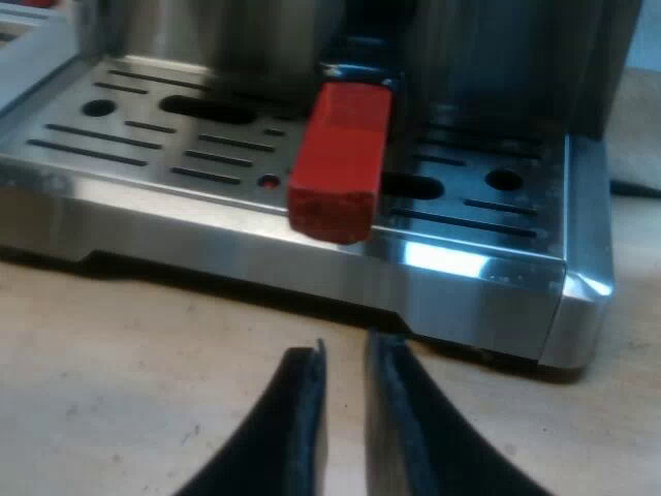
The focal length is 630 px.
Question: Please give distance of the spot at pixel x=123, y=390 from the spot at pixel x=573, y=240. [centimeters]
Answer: 20.6

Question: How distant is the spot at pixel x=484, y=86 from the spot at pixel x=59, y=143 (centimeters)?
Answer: 21.8

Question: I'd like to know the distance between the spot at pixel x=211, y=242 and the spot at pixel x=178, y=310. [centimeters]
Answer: 5.2

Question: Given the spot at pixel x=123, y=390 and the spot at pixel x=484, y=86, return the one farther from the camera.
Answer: spot at pixel x=484, y=86

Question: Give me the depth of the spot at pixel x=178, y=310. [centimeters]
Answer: 31.7

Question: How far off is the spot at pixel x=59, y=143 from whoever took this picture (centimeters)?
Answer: 31.2

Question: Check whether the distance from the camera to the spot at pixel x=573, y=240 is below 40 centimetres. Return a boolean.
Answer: True

